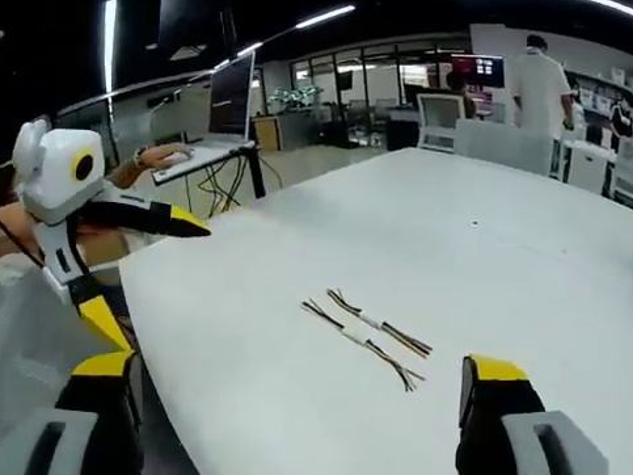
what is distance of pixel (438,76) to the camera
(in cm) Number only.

410.1

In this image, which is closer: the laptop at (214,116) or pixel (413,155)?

laptop at (214,116)

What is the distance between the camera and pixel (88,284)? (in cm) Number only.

14.8

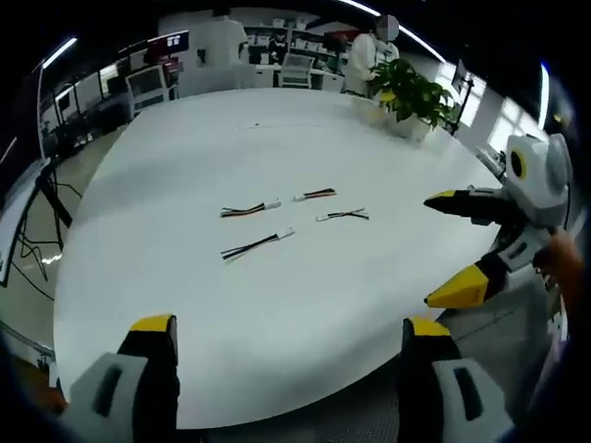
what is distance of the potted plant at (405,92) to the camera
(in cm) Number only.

48.7

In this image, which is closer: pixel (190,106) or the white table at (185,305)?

white table at (185,305)

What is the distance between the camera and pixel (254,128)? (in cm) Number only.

47.6

